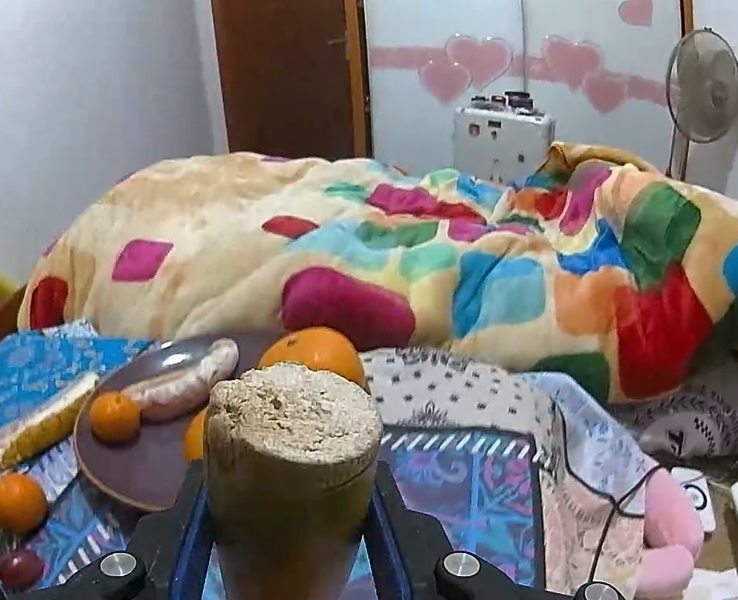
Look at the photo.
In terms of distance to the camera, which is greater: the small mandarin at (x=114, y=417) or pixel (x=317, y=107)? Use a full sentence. Comparing the small mandarin at (x=114, y=417) with pixel (x=317, y=107), the object at greater depth is pixel (x=317, y=107).
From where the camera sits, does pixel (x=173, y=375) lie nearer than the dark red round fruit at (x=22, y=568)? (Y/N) N
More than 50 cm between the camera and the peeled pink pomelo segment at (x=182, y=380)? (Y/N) N
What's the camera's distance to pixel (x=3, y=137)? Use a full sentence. Pixel (x=3, y=137) lies at roughly 115.5 cm from the camera.
